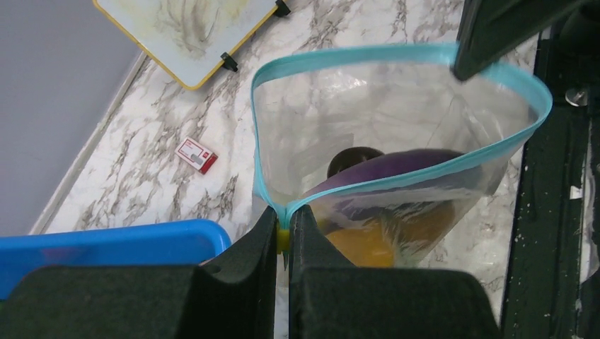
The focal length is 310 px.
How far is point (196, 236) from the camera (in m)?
0.329
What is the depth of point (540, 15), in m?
0.189
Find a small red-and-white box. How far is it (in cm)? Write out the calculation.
Location: (192, 152)
Edges: (189, 164), (202, 145)
Span in the image = √((202 − 189)² + (164 − 145)²) = 23 px
Real span ≈ 3.7 cm
Distance = focal length × real span ÷ span in the image = 310 × 3.7 ÷ 23 = 49.9 cm
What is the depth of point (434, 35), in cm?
48.8
